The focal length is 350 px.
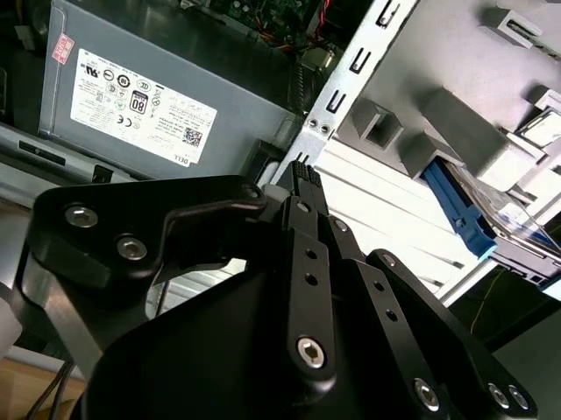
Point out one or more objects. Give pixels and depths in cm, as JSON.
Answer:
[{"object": "disk", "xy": [491, 211], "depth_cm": 27.1}, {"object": "grey holder", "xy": [456, 122], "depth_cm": 28.1}]

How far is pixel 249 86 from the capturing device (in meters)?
0.196

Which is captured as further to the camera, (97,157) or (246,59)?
(246,59)

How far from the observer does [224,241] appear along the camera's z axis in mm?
108

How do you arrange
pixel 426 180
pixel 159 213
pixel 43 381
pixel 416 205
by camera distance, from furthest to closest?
1. pixel 43 381
2. pixel 416 205
3. pixel 426 180
4. pixel 159 213

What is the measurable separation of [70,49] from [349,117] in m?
0.250

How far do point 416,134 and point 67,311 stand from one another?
1.163ft

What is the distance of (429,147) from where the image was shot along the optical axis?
1.091 ft

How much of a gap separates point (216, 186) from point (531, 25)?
0.311m

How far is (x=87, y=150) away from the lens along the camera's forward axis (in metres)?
0.211

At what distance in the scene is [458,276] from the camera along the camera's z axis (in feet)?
1.544

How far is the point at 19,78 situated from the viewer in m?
0.305

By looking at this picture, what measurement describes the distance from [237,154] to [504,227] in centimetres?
20.3

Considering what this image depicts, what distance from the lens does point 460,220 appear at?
26.7 centimetres

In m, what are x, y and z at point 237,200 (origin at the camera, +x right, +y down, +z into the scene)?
(-0.013, -0.002, 0.107)

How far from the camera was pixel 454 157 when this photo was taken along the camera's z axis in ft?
1.078

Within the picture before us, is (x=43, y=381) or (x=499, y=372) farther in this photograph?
(x=43, y=381)

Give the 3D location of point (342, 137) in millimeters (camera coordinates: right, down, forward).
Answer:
(66, -74, 365)
